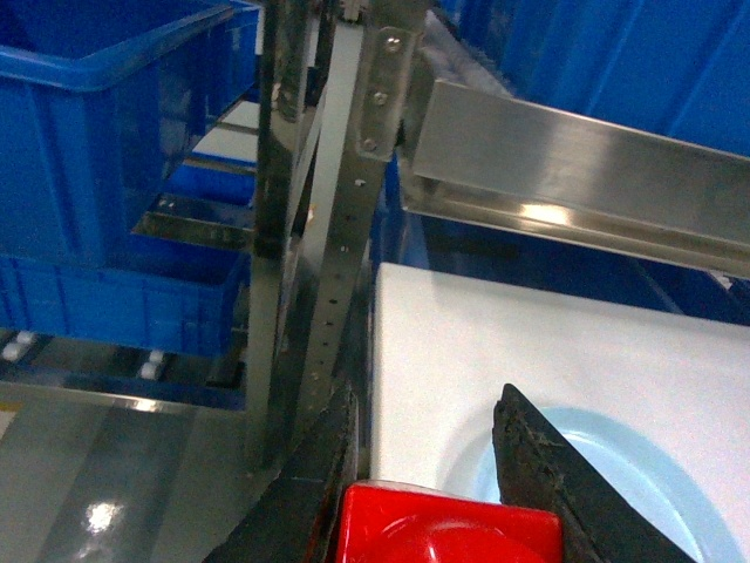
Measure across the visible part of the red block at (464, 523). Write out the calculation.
Real size ~ 3.3 cm
Edge pixels: (339, 523), (560, 523)
Apparent size = 560 - 339 = 221 px
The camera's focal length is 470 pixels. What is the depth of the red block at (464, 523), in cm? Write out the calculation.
Distance = focal length * real size / apparent size = 470 * 3.3 / 221 = 7.0 cm
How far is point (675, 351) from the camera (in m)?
0.46
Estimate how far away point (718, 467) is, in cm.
37.1
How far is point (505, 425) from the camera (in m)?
0.09
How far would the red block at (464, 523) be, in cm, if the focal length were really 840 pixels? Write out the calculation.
Distance = focal length * real size / apparent size = 840 * 3.3 / 221 = 12.5 cm
